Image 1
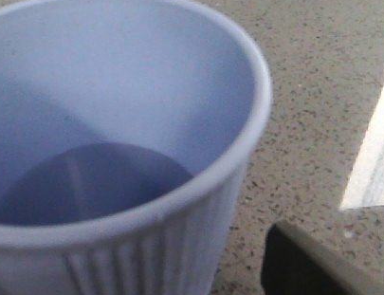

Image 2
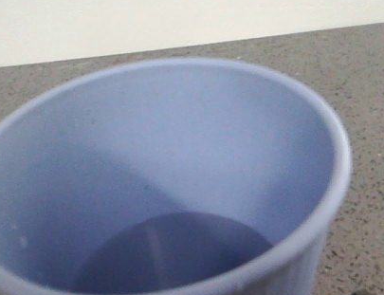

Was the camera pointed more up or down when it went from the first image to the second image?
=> up
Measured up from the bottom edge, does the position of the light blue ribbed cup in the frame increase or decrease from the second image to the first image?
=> increase
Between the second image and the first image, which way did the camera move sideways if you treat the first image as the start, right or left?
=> left
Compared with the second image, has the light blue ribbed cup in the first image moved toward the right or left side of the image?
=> left
